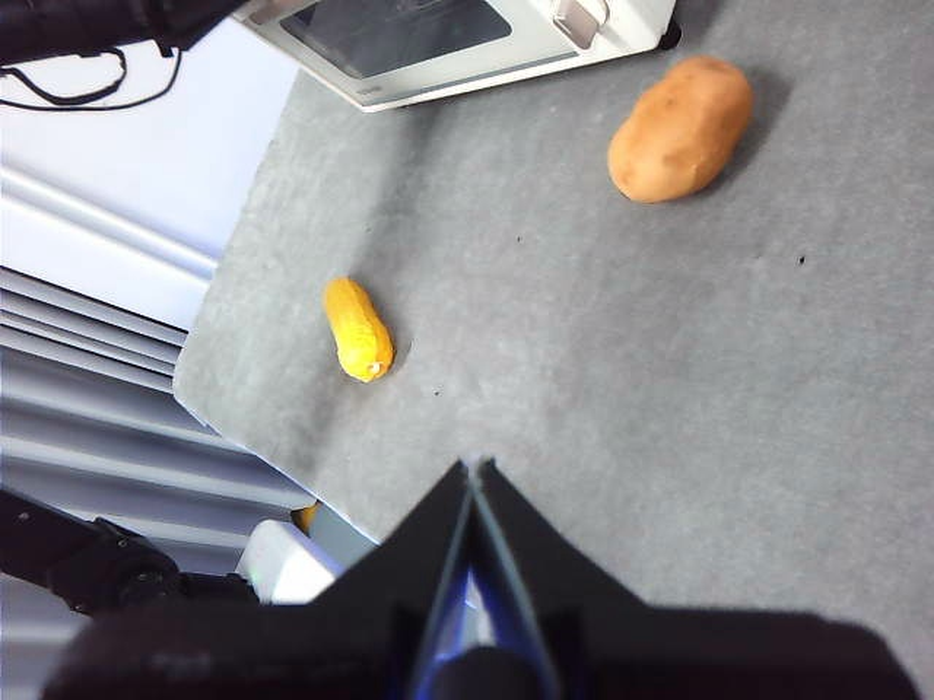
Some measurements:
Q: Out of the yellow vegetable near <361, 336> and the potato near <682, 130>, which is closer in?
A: the potato
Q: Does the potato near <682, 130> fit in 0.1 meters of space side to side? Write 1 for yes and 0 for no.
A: 1
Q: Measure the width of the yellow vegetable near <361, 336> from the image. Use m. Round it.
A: 0.04 meters
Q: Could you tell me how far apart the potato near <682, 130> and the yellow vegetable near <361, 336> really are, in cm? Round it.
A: 30 centimeters
